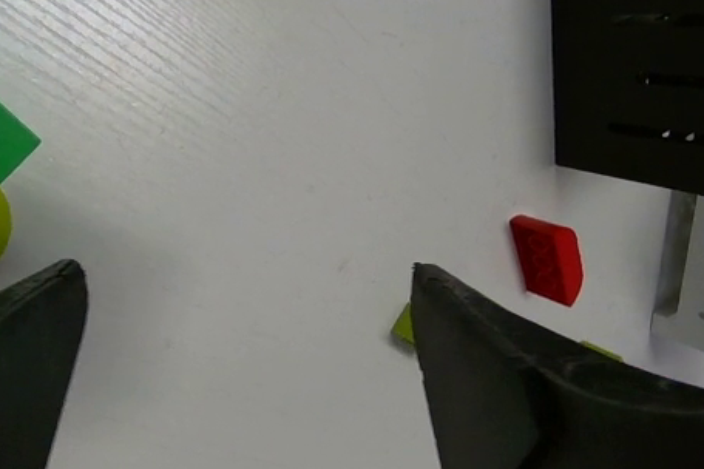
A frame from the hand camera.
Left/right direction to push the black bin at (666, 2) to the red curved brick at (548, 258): left.
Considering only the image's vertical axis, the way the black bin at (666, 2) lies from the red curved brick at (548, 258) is up.
